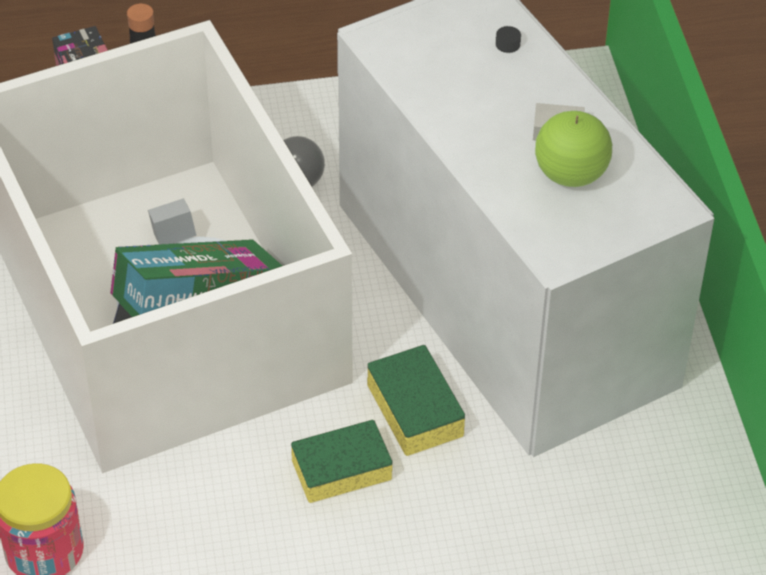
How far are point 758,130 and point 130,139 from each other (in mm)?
1610

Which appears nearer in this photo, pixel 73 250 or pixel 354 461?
pixel 354 461

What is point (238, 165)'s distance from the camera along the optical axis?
247.7cm

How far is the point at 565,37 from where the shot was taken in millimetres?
3933

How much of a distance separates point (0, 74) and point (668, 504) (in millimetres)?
1987

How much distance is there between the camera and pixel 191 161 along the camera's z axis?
2575mm

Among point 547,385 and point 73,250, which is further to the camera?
point 73,250

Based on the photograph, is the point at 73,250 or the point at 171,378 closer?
the point at 171,378

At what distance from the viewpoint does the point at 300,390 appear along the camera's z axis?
2338 millimetres

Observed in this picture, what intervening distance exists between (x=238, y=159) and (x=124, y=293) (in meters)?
0.241

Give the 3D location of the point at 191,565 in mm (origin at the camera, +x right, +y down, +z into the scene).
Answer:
(-202, 292, 2210)

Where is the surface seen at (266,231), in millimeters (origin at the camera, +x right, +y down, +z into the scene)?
(-136, -66, 2454)

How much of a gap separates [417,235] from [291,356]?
20.4cm

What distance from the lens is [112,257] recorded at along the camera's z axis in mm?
2488

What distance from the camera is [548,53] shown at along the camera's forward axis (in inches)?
91.23

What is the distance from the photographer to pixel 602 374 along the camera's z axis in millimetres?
2257

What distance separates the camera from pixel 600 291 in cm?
214.1
